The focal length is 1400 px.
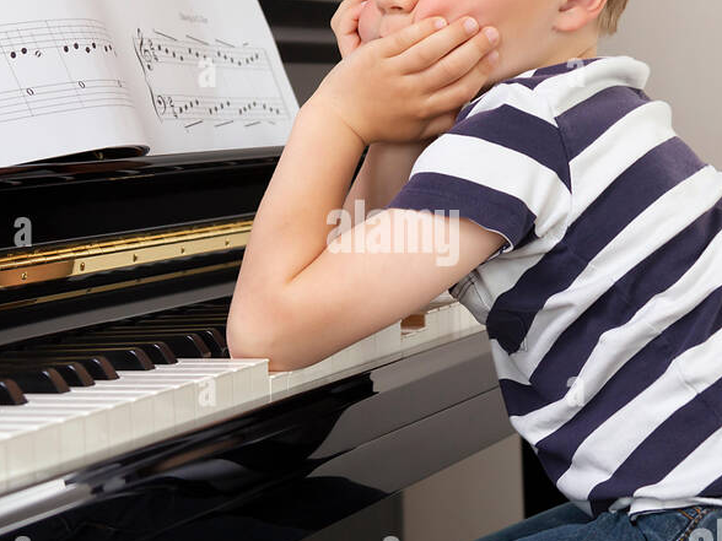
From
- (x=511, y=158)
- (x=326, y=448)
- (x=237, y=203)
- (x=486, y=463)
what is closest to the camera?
(x=511, y=158)

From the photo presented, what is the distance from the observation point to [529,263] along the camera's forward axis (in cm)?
106

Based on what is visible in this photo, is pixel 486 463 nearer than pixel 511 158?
No

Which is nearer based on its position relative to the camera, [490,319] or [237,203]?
[490,319]

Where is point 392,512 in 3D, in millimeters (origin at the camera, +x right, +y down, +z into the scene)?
(53, 408, 2361)

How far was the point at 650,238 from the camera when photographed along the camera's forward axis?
1028mm

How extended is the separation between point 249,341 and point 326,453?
0.49 feet

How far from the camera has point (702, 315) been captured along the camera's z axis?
1.03 m

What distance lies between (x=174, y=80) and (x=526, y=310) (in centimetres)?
56

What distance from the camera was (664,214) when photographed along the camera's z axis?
104 cm

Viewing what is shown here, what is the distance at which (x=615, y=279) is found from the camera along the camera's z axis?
103 centimetres

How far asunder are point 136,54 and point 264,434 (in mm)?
477

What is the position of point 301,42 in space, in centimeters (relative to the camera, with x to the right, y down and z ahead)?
(-8, -30, 188)

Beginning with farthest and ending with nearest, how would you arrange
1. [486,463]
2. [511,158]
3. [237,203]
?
[486,463], [237,203], [511,158]

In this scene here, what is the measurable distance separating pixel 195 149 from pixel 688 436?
652 millimetres

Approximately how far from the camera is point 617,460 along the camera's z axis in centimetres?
105

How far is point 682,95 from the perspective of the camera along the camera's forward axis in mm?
2627

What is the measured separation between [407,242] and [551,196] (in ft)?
0.37

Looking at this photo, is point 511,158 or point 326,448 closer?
point 511,158

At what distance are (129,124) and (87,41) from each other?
0.08 m

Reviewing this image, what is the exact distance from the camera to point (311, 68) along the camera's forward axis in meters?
1.91

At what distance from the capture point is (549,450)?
1098 millimetres

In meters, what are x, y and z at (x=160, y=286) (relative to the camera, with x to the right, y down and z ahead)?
(-0.20, 0.02, 1.38)
